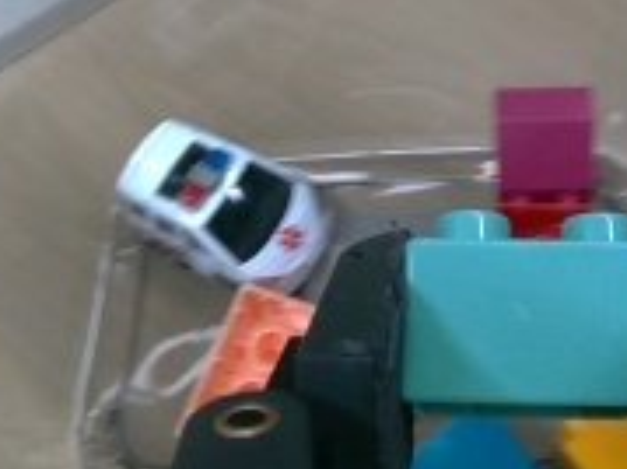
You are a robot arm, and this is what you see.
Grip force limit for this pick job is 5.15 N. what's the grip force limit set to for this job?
5.15 N
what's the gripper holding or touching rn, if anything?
a teal toy brick
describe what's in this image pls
A wrist-camera view of a black gripper at a teal toy brick over a clear container, with a white toy car and several colored bricks around it.
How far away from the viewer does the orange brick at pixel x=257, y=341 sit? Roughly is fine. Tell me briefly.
24 centimetres from the camera.
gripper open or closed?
It looks closed on an object.
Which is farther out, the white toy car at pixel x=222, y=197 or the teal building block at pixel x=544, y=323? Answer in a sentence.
The white toy car sits farther back.
